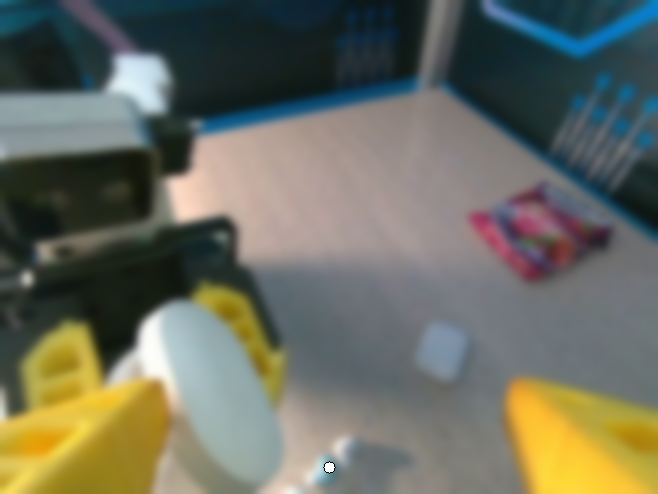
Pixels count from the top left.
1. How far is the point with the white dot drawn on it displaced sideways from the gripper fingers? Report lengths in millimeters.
Left by 3mm.
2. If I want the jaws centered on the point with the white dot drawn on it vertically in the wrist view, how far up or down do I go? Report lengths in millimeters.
Down by 219mm.
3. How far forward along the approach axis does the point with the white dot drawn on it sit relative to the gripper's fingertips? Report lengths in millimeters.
Around 139mm.
